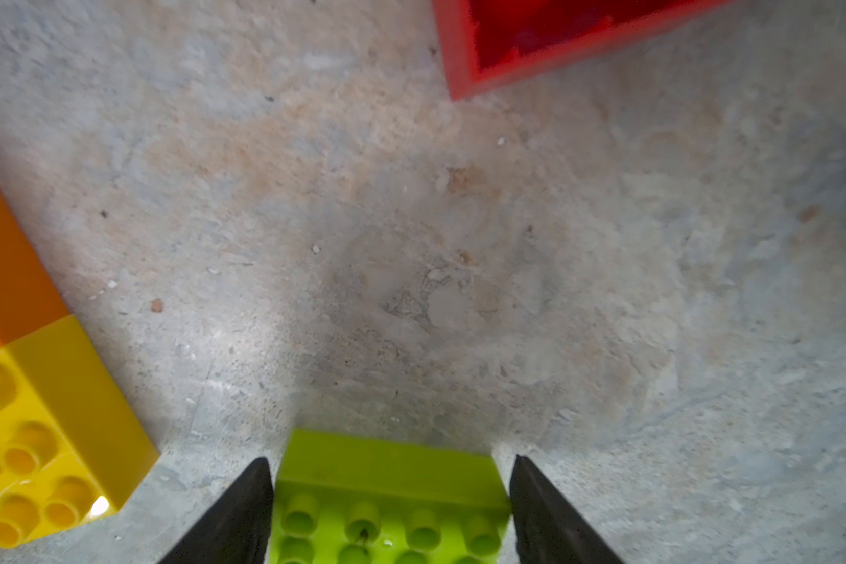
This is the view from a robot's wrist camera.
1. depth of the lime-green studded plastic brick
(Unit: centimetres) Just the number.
8.8
